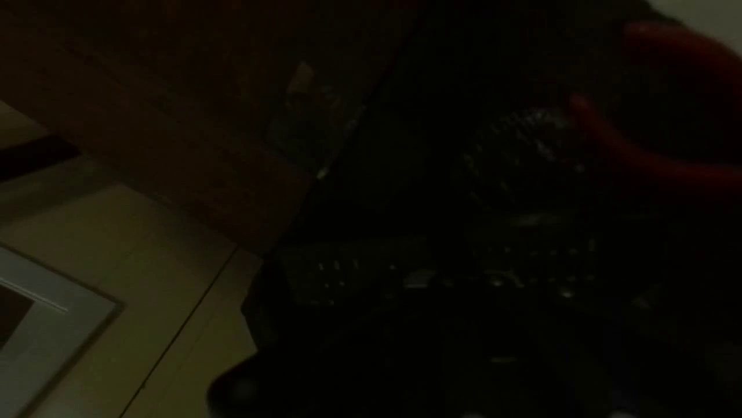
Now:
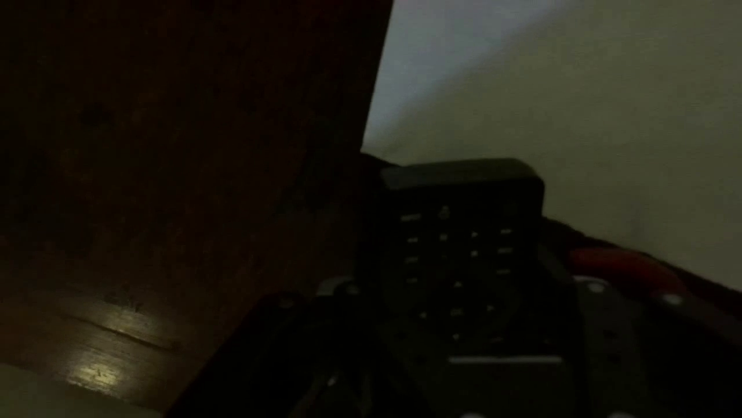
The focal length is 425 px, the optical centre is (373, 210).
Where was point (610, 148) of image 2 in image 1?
out of view
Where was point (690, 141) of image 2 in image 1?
out of view
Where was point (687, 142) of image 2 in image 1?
out of view
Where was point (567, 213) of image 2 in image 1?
out of view
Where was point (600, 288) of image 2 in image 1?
on the gripper
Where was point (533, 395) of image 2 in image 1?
on the gripper
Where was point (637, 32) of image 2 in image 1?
out of view
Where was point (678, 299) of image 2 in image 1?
on the gripper
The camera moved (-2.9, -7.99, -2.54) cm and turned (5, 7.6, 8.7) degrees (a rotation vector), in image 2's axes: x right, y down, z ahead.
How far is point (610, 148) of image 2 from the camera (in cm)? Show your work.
In image 1: out of view, so can't triangulate
Depth ≈ 17.2 cm
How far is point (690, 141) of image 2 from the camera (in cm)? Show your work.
In image 1: out of view, so can't triangulate
Depth ≈ 17.3 cm
